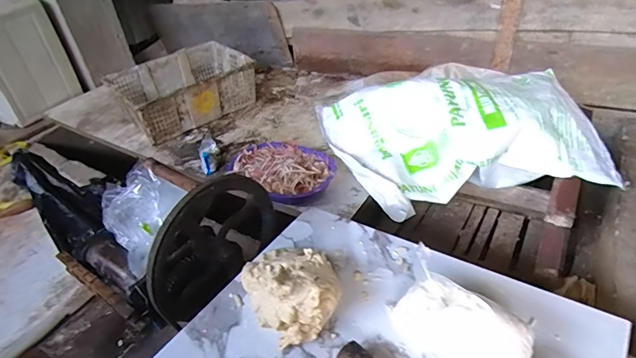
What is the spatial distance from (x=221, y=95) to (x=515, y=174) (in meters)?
0.996

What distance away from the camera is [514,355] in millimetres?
436

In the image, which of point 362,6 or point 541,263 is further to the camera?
point 362,6

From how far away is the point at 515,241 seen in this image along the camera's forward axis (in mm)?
1142

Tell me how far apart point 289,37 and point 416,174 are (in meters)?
1.022

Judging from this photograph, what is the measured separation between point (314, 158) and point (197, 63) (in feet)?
2.753

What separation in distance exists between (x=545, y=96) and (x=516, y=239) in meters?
0.389

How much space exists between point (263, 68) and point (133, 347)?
1360mm

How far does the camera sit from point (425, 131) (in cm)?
106.6

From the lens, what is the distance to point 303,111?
1.513 meters

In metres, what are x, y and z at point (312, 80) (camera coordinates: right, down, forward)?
(-0.024, -0.402, 1.706)

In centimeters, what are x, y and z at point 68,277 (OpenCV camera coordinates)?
(-60.2, 23.6, 100.2)

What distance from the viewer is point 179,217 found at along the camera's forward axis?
0.600 m

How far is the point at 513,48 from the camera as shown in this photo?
54.89 inches

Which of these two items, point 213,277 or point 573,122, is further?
point 573,122

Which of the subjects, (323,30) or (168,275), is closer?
(168,275)

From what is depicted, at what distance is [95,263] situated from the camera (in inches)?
28.14

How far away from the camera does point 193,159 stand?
4.262 ft

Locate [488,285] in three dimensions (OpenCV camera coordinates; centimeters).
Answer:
(23.4, 14.7, 57.2)

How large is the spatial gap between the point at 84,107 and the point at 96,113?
116 millimetres

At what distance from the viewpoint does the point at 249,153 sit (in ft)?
3.813

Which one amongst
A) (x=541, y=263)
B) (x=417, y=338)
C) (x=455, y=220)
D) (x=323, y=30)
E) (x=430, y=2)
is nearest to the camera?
(x=417, y=338)

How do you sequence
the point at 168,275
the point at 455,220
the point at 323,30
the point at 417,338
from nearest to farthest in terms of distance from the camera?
the point at 417,338, the point at 168,275, the point at 455,220, the point at 323,30
